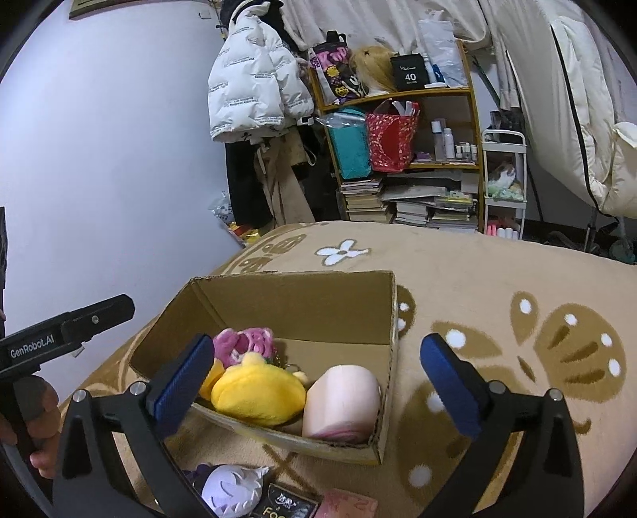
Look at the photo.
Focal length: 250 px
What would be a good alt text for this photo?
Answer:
A black gripper reaches toward an open cardboard box of plush toys on a beige flowered cloth, with cluttered shelves behind.
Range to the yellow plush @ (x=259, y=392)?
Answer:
Estimated at 0.17 meters.
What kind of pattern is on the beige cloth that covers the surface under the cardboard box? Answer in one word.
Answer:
Floral
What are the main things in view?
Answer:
There is an open cardboard box of soft toys on a beige cloth, a black gripper, a white puffer jacket, and shelves holding bags, bottles and papers.
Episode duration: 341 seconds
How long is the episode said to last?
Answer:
The episode is said to last 341 seconds.
